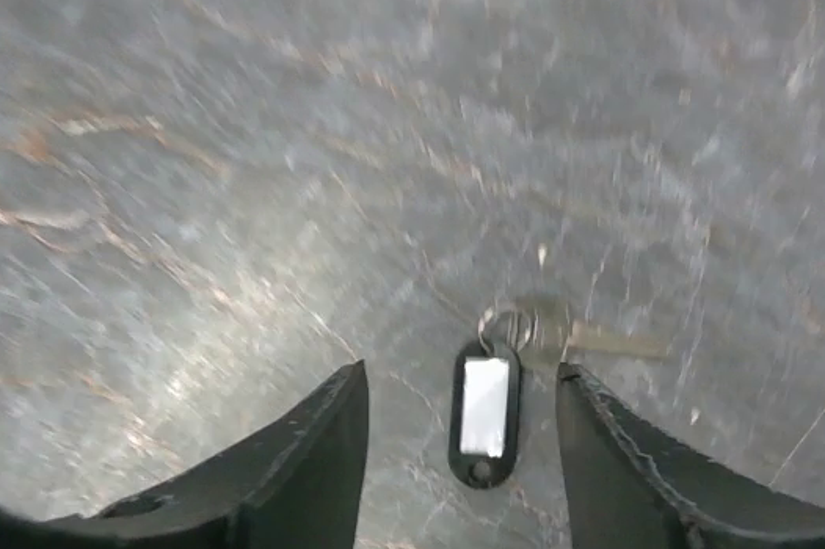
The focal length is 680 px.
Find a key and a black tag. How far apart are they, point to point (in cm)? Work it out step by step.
Key: at (548, 331), depth ≈ 22.5 cm
Black tag: at (488, 374), depth ≈ 22.0 cm
Gap in the image plane ≈ 2.4 cm
Depth gap = 22.5 - 22.0 = 0.5 cm
Total distance = √(gap in the image plane² + depth gap²) = √(2.4² + 0.5²) = 2.5 cm
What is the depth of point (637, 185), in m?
0.230
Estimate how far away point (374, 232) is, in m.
0.229
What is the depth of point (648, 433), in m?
0.103
